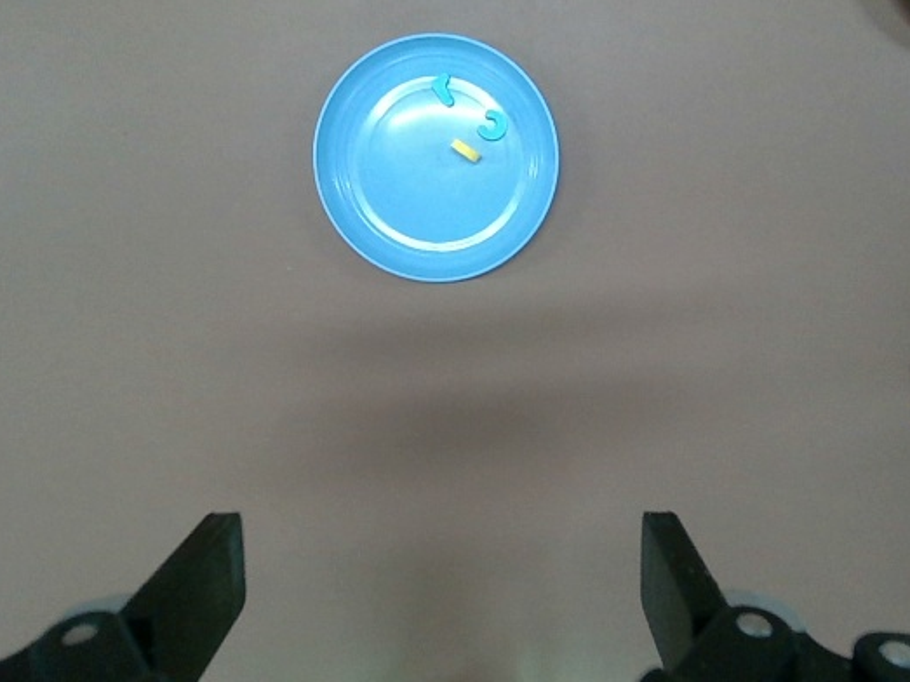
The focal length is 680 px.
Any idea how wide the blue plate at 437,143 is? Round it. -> Approx. 20 cm.
